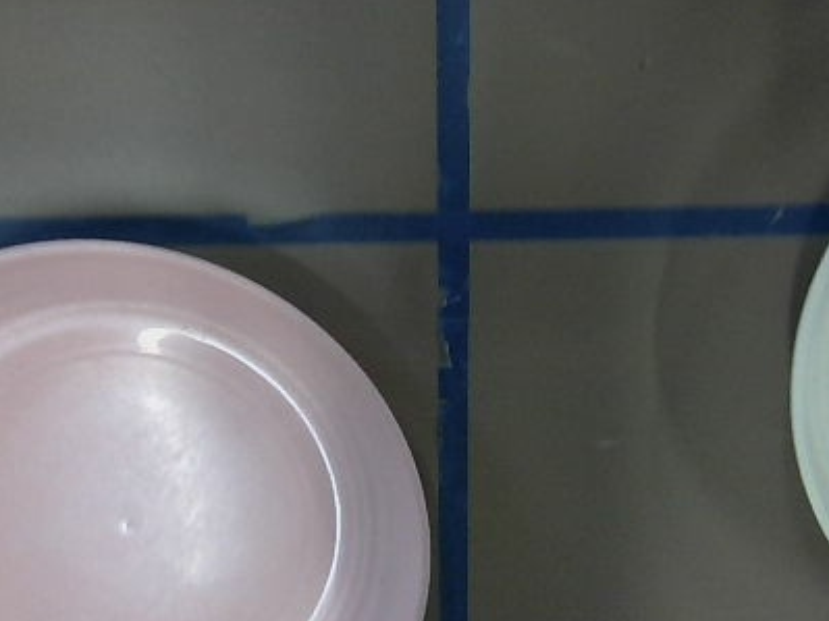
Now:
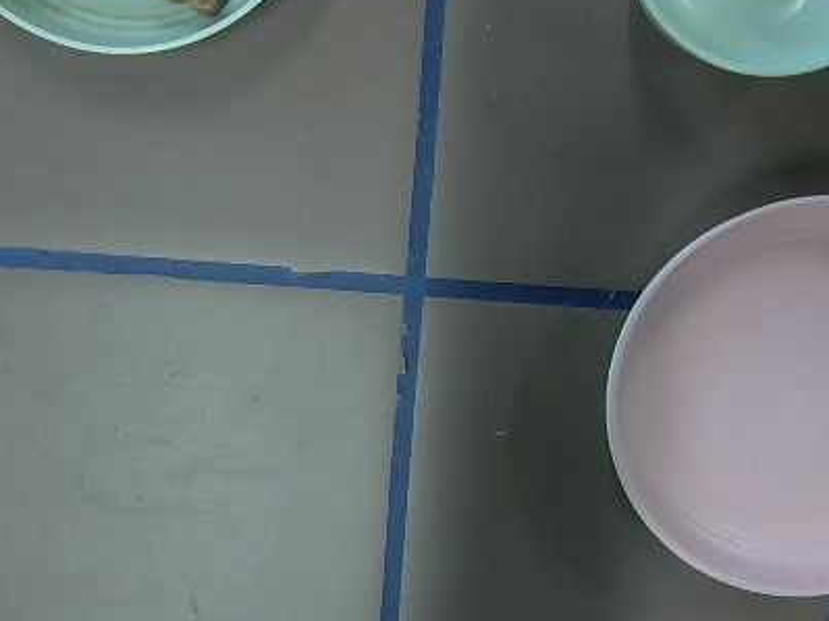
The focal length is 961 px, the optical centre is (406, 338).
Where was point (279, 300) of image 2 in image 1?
[232, 269]
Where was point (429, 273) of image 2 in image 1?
[474, 204]
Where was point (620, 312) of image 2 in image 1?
[797, 241]
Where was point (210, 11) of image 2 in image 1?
out of view
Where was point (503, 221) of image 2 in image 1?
[596, 105]
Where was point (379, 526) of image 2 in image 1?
[425, 602]
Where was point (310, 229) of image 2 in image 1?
[271, 147]
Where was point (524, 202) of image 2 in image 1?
[630, 70]
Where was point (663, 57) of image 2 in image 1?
out of view
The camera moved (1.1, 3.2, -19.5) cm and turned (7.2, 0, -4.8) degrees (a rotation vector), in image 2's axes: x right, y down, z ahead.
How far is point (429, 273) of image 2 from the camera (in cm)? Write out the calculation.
Match in image 1: (474, 204)
Lens distortion: small
Corrected for the turn = (474, 204) rotated by (-7.2, 0, 4.8) degrees = (479, 332)
Parallax in y = 332 - 273 = 59 px
Pixels from centre = 332 - 338 = -6 px
Depth = (focal length × move down - pixels from centre × move ahead) / parallax = (961 × 3.2 - (-6) × (-19.5)) / 59 = (3075.2 - 117) / 59 = 2958.2 / 59 = 50.1 cm
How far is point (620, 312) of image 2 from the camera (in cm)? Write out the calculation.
Match in image 1: (797, 241)
Lens distortion: small
Corrected for the turn = (797, 241) rotated by (-7.2, 0, 4.8) degrees = (798, 395)
Parallax in x = 798 - 620 = 178 px
Pixels from centre = 798 - 406 = 392 px
Depth = (focal length × move right - pixels from centre × move ahead) / parallax = (961 × 1.1 - 392 × (-19.5)) / 178 = (1057.1 - (-7644)) / 178 = 8701.1 / 178 = 48.9 cm
